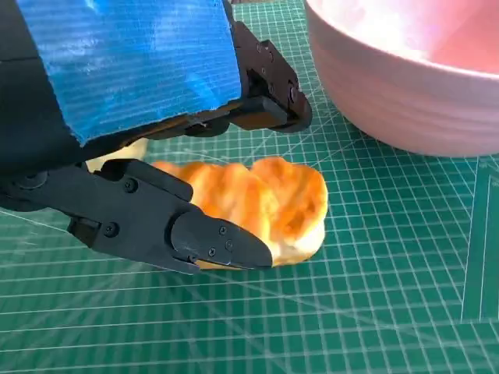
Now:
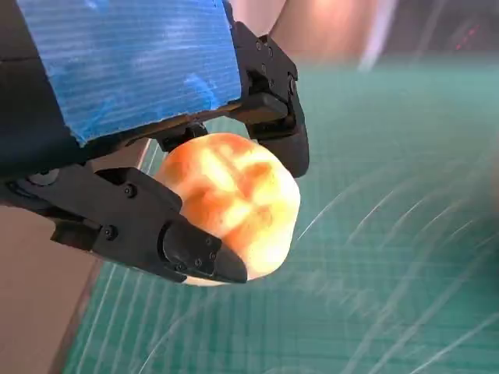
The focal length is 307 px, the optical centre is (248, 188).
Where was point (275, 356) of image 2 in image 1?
hidden
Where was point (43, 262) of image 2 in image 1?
out of view
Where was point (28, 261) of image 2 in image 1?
out of view
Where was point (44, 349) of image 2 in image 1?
out of view
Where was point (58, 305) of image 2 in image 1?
out of view
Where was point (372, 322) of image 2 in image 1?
hidden
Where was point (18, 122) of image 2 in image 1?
on the gripper
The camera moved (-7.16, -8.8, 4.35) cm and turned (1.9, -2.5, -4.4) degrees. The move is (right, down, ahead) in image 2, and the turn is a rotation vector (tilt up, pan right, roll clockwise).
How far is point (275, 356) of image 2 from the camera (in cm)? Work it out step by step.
Same point in image 1: hidden, so can't triangulate
Depth ≈ 17.3 cm
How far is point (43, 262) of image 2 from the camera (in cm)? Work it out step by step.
Same point in image 1: out of view, so can't triangulate
Depth ≈ 21.1 cm
